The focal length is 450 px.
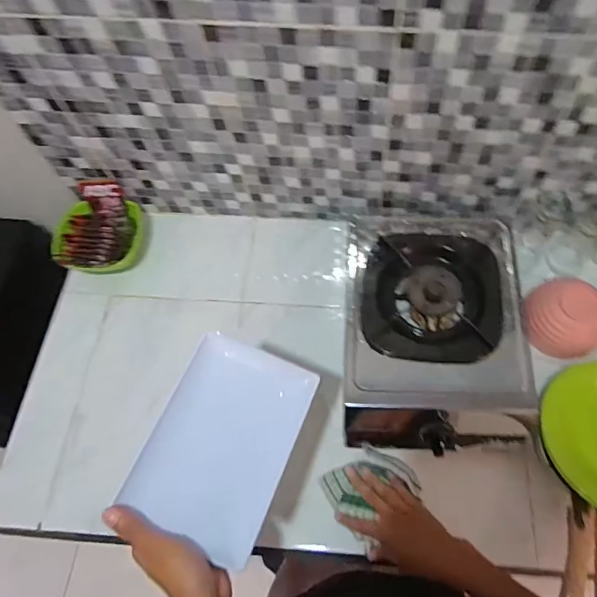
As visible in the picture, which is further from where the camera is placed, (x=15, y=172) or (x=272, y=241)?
(x=15, y=172)

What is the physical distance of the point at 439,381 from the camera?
0.642m

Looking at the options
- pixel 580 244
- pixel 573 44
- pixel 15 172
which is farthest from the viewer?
pixel 15 172

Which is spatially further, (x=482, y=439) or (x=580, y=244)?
(x=580, y=244)

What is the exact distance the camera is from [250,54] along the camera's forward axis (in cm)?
61.0

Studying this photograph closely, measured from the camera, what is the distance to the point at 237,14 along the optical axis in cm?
56.3

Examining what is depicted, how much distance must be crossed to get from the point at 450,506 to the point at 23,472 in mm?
690

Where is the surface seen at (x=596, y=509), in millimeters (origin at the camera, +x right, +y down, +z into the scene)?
(404, 287, 570)

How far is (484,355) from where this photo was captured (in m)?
0.642

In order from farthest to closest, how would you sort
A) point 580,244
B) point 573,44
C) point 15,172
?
1. point 15,172
2. point 580,244
3. point 573,44

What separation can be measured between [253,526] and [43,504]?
451mm

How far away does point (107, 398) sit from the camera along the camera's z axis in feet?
2.621

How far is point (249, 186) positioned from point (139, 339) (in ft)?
1.100

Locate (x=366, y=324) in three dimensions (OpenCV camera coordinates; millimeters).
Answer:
(106, 41, 683)

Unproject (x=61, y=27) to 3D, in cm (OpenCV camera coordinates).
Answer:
(-29.7, -34.4, 62.0)

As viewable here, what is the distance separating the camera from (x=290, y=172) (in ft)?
2.623

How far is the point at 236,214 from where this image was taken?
0.924 metres

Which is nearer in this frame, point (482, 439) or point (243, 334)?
point (482, 439)

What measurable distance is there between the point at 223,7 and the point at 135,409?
60.9 centimetres

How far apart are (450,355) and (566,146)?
36.6 centimetres

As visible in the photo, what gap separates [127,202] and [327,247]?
38.9 centimetres

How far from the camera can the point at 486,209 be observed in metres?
0.803

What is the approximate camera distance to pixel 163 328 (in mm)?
817
